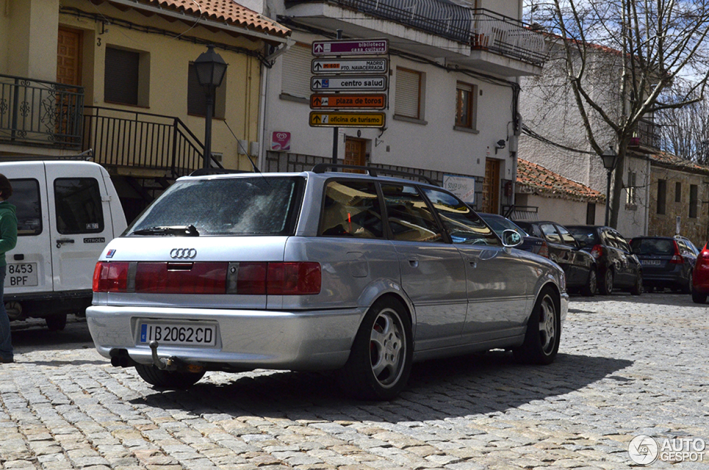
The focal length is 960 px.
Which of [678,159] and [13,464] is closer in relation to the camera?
[13,464]

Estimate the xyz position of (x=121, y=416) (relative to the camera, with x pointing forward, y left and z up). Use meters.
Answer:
(5.93, 1.45, -1.13)

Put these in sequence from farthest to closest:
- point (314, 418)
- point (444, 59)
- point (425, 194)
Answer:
1. point (444, 59)
2. point (425, 194)
3. point (314, 418)

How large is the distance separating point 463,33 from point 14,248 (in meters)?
19.1

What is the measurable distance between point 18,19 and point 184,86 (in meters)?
3.96

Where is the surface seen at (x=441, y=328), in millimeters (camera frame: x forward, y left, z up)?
(7121, -646, -700)

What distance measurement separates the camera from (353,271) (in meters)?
6.20

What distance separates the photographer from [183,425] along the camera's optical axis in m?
5.64

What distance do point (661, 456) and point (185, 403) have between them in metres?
3.09

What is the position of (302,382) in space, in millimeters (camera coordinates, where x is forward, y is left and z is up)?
(7363, 403, -1137)

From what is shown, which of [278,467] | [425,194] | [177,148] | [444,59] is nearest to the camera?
[278,467]

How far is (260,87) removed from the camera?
21.2 meters

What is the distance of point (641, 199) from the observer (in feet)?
143

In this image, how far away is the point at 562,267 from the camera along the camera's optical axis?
64.7ft

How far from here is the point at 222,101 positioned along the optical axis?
812 inches

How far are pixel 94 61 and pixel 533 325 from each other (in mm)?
12303

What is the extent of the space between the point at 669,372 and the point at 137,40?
13.5m

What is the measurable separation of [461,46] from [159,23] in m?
9.91

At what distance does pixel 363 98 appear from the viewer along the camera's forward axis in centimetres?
1332

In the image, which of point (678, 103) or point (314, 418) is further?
point (678, 103)

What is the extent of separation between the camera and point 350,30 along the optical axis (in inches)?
902

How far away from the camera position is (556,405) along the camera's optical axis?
21.6ft

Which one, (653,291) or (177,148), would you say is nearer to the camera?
(177,148)
